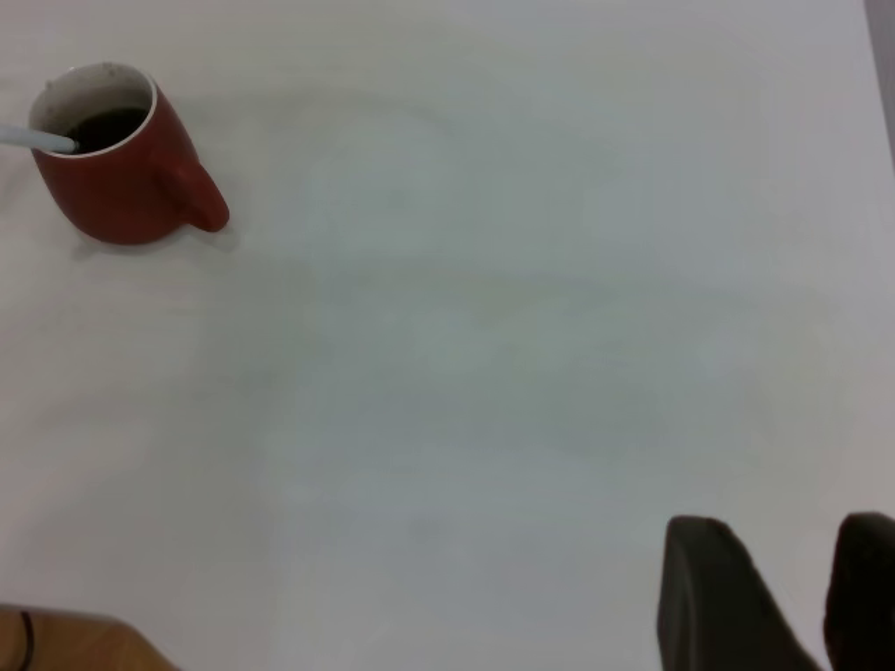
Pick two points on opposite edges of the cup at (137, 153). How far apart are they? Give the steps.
Actual size ≈ 10.0 cm
Endpoints: (66, 217), (178, 117)
Size in the image = √((178 - 66)² + (217 - 117)²) = 150 px
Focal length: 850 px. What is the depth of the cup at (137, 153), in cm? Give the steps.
Depth = focal length × actual size / size in the image = 850 × 10.0 / 150 = 56.7 cm
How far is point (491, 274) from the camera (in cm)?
56.4
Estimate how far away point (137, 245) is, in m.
0.579
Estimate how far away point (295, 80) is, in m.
0.651
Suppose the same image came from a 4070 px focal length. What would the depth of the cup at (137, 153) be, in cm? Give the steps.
Depth = focal length × actual size / size in the image = 4070 × 10.0 / 150 = 271.3 cm
